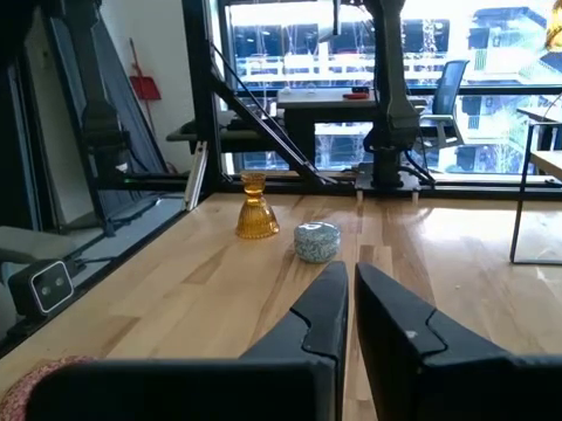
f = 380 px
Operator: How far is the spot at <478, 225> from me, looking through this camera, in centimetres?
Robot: 58.5 cm
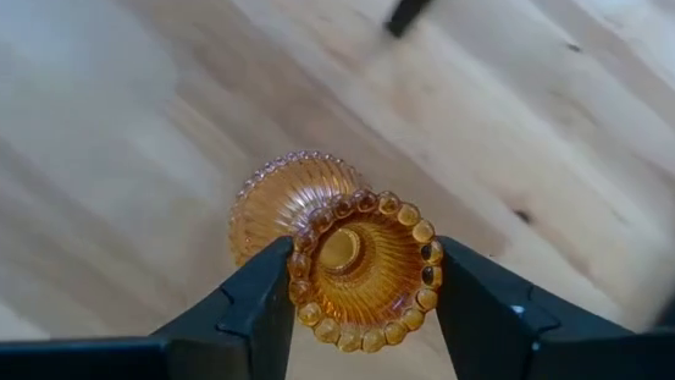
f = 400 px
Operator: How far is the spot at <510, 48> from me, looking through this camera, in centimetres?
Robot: 19.8 cm
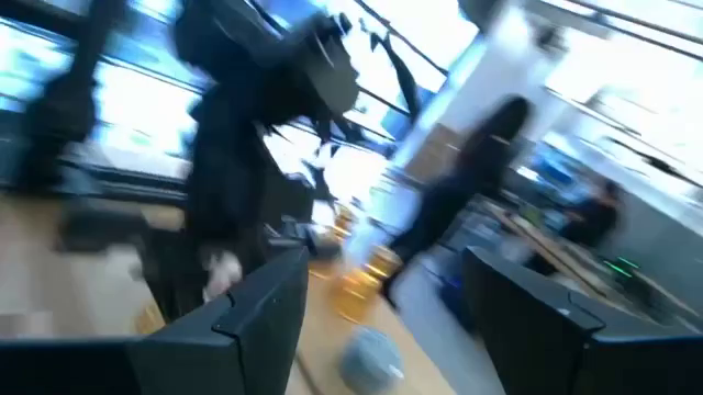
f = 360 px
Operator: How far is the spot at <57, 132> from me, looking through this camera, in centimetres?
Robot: 48.9 cm
